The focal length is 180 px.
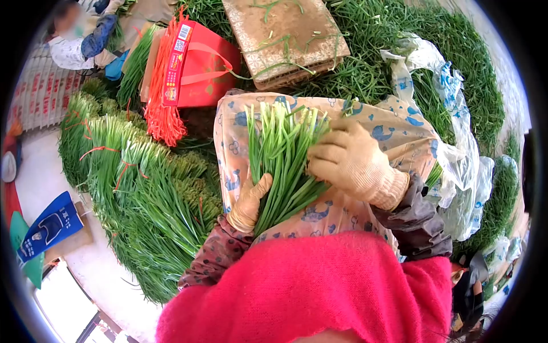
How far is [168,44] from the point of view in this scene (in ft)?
1.177

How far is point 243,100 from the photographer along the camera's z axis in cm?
35.4

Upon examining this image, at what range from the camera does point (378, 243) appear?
0.709 feet

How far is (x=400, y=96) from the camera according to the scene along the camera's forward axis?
1.459 feet

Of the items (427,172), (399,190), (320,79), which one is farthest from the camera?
(320,79)

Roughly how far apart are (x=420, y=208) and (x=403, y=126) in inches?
9.22

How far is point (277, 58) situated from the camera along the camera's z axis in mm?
454

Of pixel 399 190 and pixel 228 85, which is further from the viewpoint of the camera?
pixel 228 85

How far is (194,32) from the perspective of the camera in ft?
1.169

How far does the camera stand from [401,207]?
0.632ft

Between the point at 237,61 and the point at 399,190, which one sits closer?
the point at 399,190

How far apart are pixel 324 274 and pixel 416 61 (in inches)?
29.06

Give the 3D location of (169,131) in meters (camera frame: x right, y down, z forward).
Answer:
(-0.301, -0.127, 0.460)

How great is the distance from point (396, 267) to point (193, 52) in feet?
2.180

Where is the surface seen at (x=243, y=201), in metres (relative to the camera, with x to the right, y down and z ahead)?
(-0.045, 0.050, 0.308)

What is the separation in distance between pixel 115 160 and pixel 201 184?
369mm

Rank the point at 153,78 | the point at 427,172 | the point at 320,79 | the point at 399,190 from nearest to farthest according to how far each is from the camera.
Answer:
the point at 399,190, the point at 427,172, the point at 153,78, the point at 320,79

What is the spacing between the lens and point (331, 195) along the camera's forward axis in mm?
291

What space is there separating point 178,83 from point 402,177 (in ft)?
1.884

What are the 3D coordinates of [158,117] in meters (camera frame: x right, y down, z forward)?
(-0.331, -0.167, 0.432)

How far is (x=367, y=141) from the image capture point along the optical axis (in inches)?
7.90

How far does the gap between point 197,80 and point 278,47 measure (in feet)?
0.889
